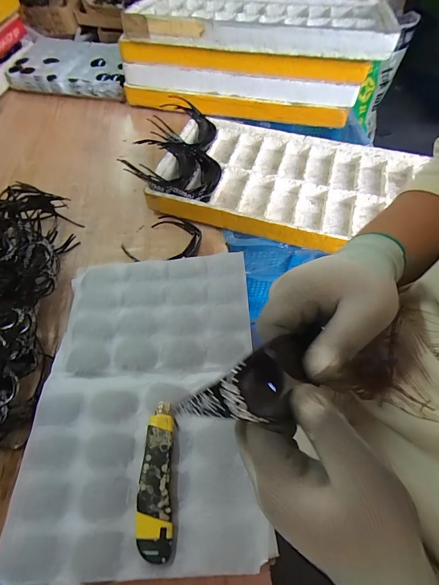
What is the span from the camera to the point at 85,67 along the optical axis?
1.037 metres

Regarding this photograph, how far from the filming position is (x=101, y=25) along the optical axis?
43.86 inches

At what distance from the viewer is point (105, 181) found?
2.660ft

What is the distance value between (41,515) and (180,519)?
156mm

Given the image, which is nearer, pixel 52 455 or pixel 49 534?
pixel 49 534

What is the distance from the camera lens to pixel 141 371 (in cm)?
43.9

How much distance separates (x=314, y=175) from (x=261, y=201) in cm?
19.1

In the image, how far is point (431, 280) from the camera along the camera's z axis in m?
0.227

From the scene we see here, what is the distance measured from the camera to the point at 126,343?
456 mm

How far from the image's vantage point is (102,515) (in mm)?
344

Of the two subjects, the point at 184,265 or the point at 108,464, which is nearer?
the point at 108,464

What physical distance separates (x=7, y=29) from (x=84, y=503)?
4.481 ft

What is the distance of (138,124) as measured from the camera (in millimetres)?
1016

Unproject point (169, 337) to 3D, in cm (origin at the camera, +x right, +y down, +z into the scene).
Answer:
(-7.6, 6.9, 46.4)

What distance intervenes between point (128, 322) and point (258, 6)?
1109 millimetres

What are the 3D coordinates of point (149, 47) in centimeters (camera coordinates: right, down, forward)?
(-19.5, -67.9, 83.9)

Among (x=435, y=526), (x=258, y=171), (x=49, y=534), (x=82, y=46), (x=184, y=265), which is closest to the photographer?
(x=435, y=526)

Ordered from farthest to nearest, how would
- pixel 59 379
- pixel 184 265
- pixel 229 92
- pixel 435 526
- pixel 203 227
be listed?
1. pixel 229 92
2. pixel 203 227
3. pixel 184 265
4. pixel 59 379
5. pixel 435 526

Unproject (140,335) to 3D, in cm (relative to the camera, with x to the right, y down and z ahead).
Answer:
(-12.1, 6.6, 46.3)

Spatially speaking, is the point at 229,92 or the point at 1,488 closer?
the point at 1,488

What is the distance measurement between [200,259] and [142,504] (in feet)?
1.145

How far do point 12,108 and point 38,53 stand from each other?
1.025 ft

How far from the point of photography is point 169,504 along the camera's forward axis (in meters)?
0.336
